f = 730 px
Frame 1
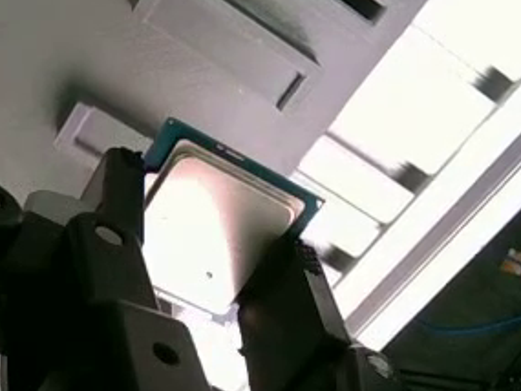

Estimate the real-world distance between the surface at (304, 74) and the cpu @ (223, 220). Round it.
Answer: 3 inches
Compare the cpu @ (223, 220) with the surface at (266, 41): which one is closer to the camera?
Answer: the cpu @ (223, 220)
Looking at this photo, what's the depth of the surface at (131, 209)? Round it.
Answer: 5 inches
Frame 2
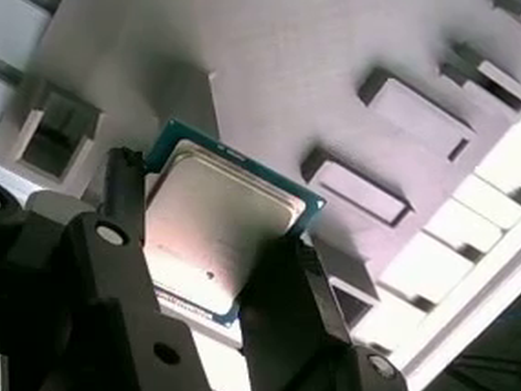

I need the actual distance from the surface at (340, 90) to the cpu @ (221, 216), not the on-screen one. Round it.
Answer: 9 inches
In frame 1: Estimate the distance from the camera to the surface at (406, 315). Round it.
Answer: 12 inches
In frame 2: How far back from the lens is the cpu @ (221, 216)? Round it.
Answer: 6 inches
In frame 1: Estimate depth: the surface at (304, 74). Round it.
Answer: 9 inches
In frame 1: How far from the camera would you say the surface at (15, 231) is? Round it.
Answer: 4 inches
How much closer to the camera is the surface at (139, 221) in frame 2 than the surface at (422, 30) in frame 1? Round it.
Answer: 5 inches
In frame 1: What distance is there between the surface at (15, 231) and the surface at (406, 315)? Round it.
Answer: 8 inches
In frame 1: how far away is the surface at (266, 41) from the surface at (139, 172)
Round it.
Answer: 4 inches
